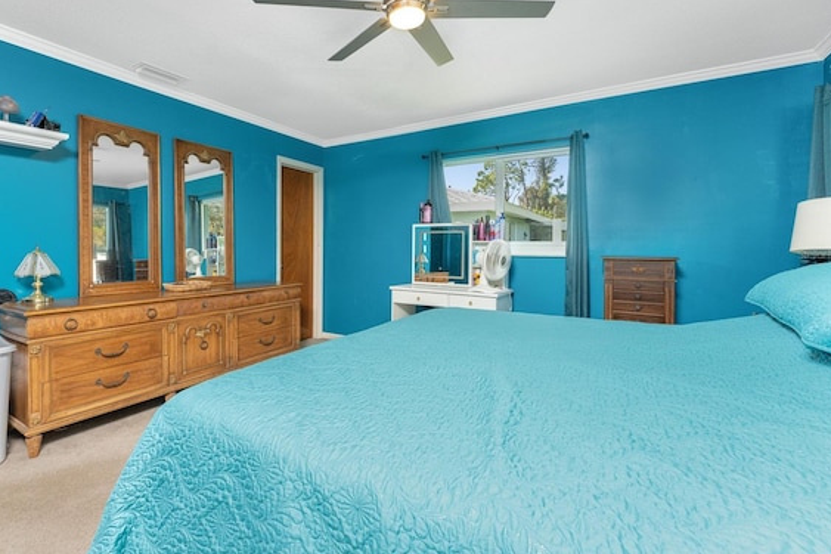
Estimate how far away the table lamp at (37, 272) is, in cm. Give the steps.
Edge pixels: (51, 258), (23, 299)
True span: about 30.5 cm
Apparent span = sqrt((51 - 23)^2 + (299 - 258)^2) = 50 px
Focal length: about 380 px
Depth = focal length * true span / apparent span = 380 * 30.5 / 50 = 231.8 cm
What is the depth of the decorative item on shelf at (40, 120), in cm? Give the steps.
Edge pixels: (25, 119), (60, 128)
True span: about 23.2 cm
Apparent span = sqrt((60 - 25)^2 + (128 - 119)^2) = 36 px
Depth = focal length * true span / apparent span = 380 * 23.2 / 36 = 244.9 cm
